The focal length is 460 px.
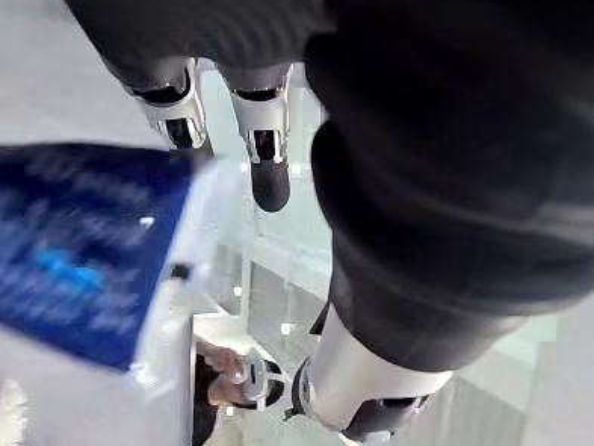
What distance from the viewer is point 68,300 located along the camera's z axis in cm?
11.5

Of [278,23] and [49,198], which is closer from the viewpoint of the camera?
[278,23]

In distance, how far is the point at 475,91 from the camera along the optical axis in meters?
0.072

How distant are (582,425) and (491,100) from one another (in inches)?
44.49

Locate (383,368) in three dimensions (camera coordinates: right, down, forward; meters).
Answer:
(0.025, 0.041, 0.125)

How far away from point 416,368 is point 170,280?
0.229 feet

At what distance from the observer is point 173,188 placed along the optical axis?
0.379 ft

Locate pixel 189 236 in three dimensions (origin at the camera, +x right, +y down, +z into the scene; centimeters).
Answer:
(-2.7, 0.4, 11.8)

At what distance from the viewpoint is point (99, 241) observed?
0.113 metres

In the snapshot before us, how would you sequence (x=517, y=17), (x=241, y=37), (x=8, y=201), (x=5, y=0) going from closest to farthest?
(x=517, y=17), (x=241, y=37), (x=8, y=201), (x=5, y=0)

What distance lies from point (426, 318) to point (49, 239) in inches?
3.53

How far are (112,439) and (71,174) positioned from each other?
39.7cm

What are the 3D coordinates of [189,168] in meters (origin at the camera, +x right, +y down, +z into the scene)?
(-0.027, -0.013, 0.118)

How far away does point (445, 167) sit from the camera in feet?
0.259

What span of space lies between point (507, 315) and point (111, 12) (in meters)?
0.087

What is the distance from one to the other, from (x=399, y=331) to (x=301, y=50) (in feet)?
0.229

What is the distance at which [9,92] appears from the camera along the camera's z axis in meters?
0.360

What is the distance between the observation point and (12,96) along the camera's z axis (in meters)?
0.361

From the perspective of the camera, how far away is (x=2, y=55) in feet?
1.165

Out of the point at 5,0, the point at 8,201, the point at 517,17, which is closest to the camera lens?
the point at 517,17

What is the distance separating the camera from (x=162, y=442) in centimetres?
44.8

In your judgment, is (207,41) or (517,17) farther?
(207,41)

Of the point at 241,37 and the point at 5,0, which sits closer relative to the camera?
the point at 241,37
